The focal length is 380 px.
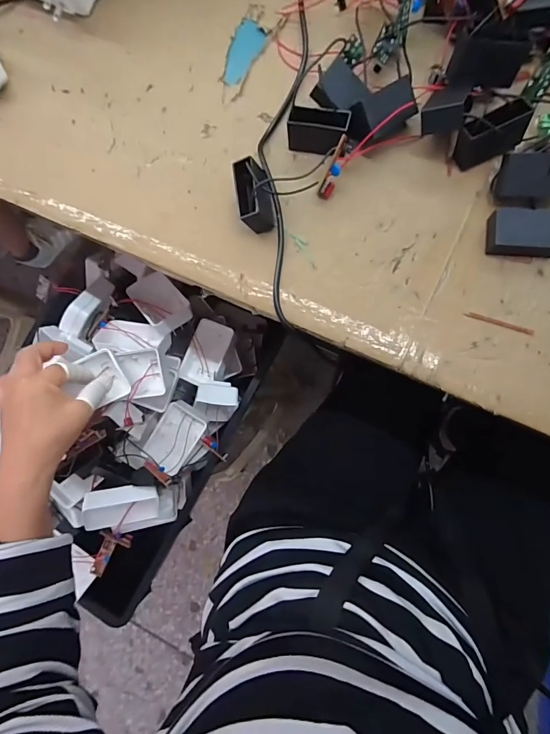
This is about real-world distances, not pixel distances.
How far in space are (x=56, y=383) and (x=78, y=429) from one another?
0.159ft

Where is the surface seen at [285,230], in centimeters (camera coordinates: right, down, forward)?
(0.9, -11.2, 31.4)

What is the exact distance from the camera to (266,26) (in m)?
0.342

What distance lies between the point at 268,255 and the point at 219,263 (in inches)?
1.66

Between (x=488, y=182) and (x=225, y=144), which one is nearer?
(x=488, y=182)

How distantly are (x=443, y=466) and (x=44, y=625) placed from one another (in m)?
0.456

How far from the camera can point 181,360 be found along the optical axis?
0.541 m

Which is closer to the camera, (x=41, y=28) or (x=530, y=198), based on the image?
(x=530, y=198)

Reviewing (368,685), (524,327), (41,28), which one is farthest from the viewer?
(41,28)

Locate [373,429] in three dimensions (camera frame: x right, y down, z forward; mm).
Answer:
(126, 80, 488)

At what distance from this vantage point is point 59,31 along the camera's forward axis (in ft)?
1.202

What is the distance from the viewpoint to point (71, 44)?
14.41 inches

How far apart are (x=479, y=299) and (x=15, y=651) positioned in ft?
1.488

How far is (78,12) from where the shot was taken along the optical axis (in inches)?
14.26

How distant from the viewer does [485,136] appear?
27.6 centimetres

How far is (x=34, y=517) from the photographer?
1.086ft

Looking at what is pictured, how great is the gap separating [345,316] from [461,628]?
31.4 cm

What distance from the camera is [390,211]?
305 mm

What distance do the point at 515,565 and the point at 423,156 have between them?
1.431 ft

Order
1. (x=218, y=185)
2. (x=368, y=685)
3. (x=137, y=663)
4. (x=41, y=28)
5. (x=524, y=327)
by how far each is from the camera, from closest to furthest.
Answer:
1. (x=368, y=685)
2. (x=524, y=327)
3. (x=218, y=185)
4. (x=41, y=28)
5. (x=137, y=663)

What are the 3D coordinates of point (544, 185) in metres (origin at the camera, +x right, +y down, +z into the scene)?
(0.196, -0.132, 0.279)

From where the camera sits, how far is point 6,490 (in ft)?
1.054

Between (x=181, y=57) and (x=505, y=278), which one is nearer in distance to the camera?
(x=505, y=278)
